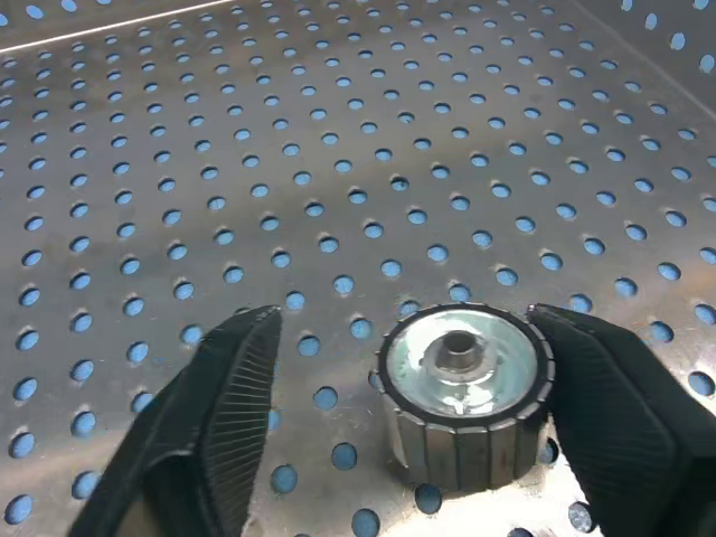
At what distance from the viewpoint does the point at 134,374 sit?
13.4cm

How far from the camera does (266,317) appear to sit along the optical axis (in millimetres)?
98

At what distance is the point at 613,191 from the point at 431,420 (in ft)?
0.422

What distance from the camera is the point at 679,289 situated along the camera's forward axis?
141 millimetres

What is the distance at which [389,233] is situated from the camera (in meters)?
0.158

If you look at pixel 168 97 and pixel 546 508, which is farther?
pixel 168 97

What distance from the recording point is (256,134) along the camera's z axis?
191 millimetres

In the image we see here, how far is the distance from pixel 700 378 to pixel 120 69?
27.1cm

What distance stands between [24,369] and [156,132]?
11.2 centimetres

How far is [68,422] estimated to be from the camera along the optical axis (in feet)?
0.417

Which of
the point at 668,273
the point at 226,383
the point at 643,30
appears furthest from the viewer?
the point at 643,30

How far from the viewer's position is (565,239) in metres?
0.153

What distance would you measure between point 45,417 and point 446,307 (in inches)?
4.72

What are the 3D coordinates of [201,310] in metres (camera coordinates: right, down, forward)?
(-0.049, 0.014, 0.145)

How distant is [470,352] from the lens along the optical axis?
0.285 ft

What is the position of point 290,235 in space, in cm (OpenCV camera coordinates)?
(-2.2, -1.2, 16.0)

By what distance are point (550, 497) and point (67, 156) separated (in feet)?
0.715

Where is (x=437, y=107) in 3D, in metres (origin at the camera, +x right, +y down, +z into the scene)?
(0.039, -0.072, 0.198)

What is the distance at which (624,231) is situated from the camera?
0.507 feet

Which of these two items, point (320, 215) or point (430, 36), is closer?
point (320, 215)

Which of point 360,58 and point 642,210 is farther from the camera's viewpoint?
point 360,58

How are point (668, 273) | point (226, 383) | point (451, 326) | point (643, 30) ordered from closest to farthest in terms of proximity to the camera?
point (226, 383) < point (451, 326) < point (668, 273) < point (643, 30)

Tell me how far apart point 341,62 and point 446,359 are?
6.94 inches
